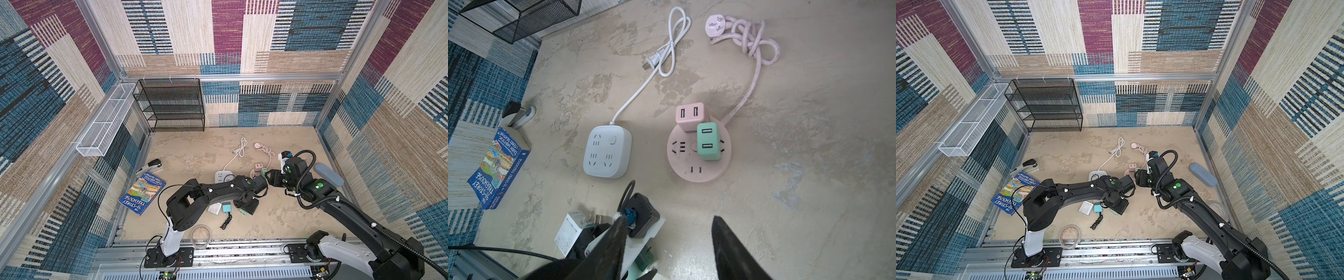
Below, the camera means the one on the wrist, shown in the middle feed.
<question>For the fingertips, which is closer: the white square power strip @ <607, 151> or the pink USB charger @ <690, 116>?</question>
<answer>pink USB charger</answer>
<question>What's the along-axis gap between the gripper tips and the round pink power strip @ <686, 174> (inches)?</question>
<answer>5.1</answer>
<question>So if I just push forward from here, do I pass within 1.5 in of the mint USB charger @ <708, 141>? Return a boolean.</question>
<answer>False</answer>
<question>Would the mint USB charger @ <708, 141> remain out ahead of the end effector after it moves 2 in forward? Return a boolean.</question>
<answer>True</answer>
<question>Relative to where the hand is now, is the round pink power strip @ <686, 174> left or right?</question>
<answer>right</answer>
